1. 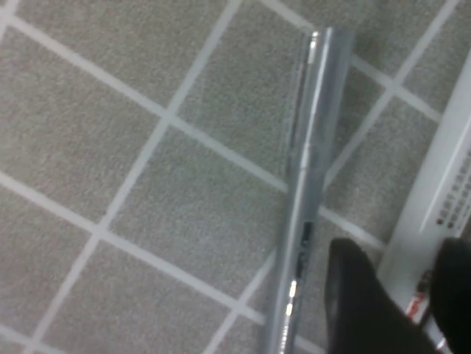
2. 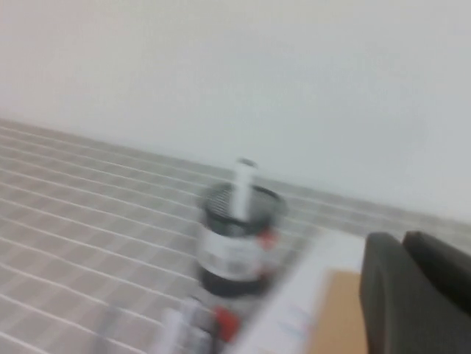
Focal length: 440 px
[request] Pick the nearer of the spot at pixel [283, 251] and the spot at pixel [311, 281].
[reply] spot at pixel [311, 281]
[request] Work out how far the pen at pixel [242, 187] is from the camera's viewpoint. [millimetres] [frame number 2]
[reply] 462
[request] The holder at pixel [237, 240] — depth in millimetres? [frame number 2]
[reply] 428
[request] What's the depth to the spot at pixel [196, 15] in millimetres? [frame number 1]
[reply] 118
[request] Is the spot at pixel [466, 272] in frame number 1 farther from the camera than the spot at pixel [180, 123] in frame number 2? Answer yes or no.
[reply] no
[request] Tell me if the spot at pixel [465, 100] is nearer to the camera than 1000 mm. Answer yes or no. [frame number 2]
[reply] yes
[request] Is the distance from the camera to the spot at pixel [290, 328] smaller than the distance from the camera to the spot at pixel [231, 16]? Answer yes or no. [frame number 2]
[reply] yes
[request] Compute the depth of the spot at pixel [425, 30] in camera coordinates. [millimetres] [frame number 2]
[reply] 547
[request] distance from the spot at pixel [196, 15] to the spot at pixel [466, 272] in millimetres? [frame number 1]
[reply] 91
